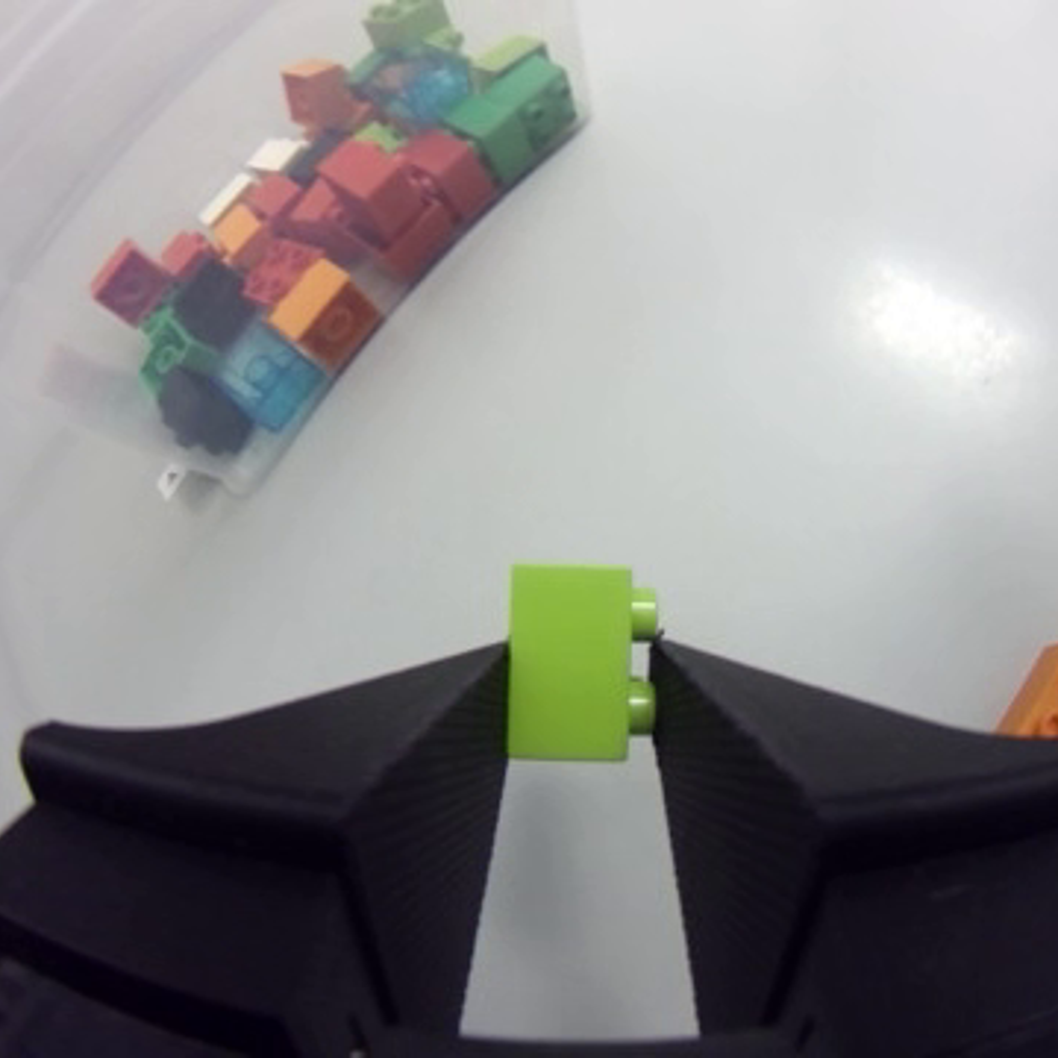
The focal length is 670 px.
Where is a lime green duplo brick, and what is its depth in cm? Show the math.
Pixel: (574, 662)
Opposite edges: (583, 565), (583, 762)
Size in the image = 762 - 565 = 197 px
Physical size ≈ 3.3 cm
Distance = focal length * physical size / size in the image = 670 * 3.3 / 197 = 11.2 cm
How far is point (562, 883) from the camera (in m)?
0.17
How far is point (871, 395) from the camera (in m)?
0.20
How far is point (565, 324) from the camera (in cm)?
23.4
